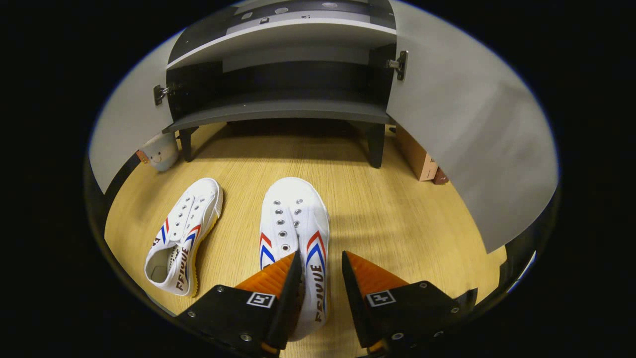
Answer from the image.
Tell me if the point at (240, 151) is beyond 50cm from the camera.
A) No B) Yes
A

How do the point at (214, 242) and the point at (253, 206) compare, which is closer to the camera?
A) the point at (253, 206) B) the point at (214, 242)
B

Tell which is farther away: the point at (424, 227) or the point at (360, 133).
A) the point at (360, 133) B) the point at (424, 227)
A

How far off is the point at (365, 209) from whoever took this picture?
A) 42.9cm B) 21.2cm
B

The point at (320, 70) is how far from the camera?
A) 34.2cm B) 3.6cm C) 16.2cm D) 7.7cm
A

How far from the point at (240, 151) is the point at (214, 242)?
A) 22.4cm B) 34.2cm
A

